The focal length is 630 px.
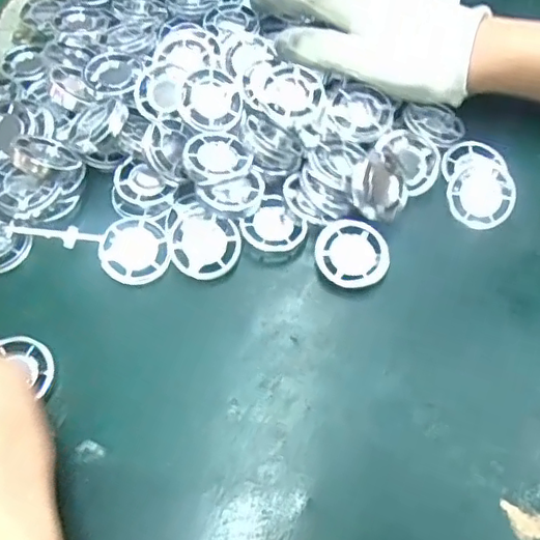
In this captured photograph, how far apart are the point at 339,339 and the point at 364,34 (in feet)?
0.624

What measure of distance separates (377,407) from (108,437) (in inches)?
5.40

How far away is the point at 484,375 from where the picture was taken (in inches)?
13.12

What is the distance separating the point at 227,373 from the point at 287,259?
0.076 m

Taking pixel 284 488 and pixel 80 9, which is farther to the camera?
pixel 80 9

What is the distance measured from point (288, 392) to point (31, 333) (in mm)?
143

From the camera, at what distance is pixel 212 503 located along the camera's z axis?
0.305 m

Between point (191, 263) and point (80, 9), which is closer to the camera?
point (191, 263)

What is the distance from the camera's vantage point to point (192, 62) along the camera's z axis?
1.278ft

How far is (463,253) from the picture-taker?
36.3 cm

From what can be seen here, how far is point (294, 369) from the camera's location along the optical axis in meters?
0.334

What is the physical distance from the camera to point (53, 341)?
340 millimetres

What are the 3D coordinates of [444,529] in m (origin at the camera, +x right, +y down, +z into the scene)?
(0.082, 0.122, 0.301)

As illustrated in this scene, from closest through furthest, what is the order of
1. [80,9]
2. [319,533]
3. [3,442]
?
1. [3,442]
2. [319,533]
3. [80,9]

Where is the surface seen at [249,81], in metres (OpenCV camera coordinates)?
(-0.013, -0.117, 0.389)

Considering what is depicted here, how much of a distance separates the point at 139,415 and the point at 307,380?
0.289 ft

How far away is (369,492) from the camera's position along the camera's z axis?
308mm

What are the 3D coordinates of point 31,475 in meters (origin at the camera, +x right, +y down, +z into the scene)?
(-0.100, 0.086, 0.268)

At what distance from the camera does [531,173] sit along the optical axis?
388mm

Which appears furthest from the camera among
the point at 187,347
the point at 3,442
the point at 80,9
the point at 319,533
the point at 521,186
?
the point at 80,9

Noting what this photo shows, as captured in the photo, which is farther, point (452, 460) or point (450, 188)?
point (450, 188)

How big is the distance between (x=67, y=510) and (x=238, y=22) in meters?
0.326

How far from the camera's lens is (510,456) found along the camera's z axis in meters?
0.311
